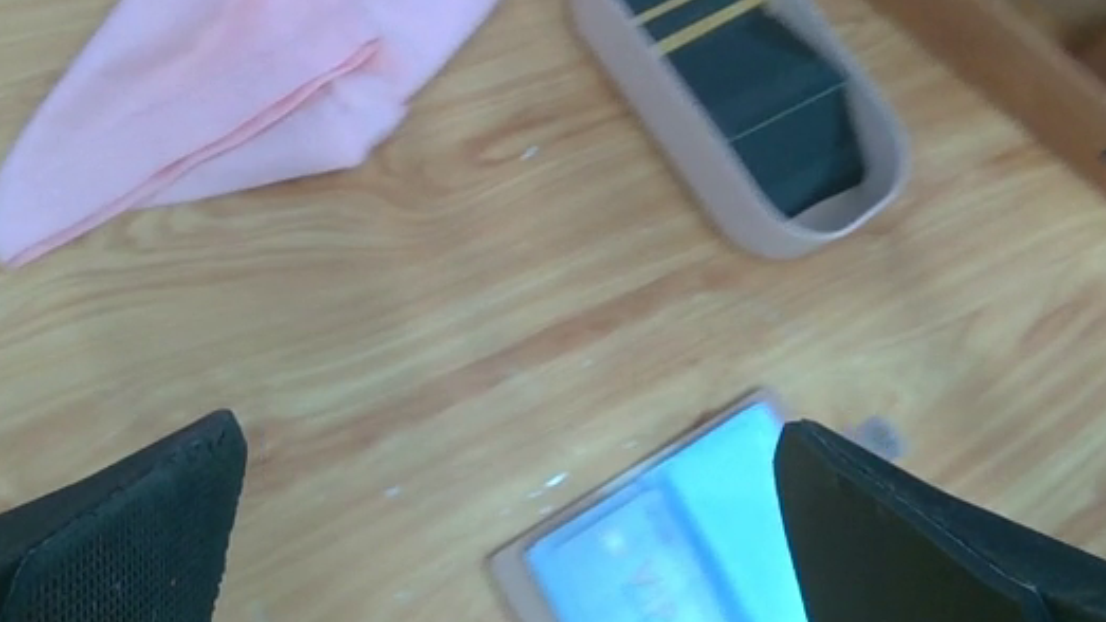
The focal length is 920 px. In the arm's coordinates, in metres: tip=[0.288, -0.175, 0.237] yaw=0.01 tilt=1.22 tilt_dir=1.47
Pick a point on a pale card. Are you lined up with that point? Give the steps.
Pale card: pixel (648, 576)
Going straight down, the gripper lands at: (342, 532)
Offset right in the image ≈ 0.126 m
Offset up in the image ≈ -0.013 m
Image right, in the arm's axes = (cos(yaw), sin(yaw)) = (cos(0.01), sin(0.01)) = (1.000, 0.010)
Image up, in the arm's axes = (-sin(yaw), cos(yaw)) = (-0.010, 1.000)
Move = offset right × image right + offset up × image up = 0.126 × (1.000, 0.010) + (-0.013) × (-0.010, 1.000) = (0.126, -0.012) m
New position = tip + move = (0.288, -0.175) + (0.126, -0.012) = (0.414, -0.187) m
Distance to move = √(0.126² + (-0.012)²) = 0.127 m
Lined up (within 0.02 m)? 0.127 ≥ 0.02, so no
